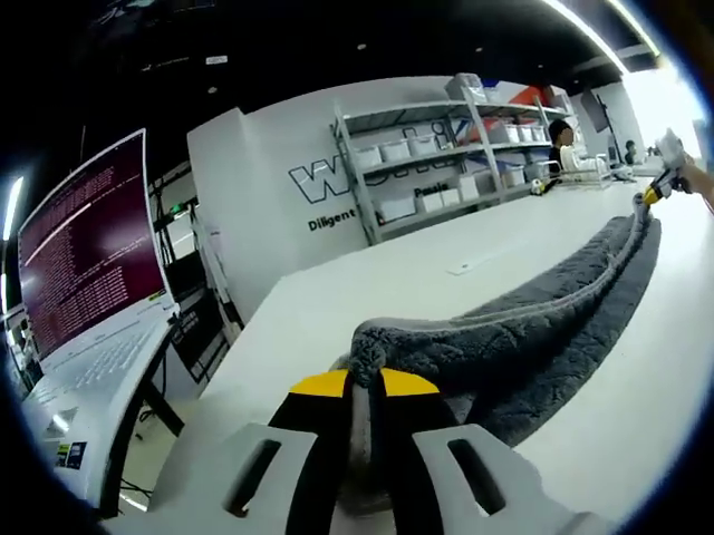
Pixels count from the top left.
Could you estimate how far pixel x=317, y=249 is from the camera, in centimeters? roughly 261.1 cm
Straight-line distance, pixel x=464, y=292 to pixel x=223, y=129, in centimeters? roughly 296.8 cm
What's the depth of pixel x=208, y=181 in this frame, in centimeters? roughly 212.5 cm
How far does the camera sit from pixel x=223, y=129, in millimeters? roughly 2065 mm
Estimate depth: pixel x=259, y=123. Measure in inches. roughly 88.1 in
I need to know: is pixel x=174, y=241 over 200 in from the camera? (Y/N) N
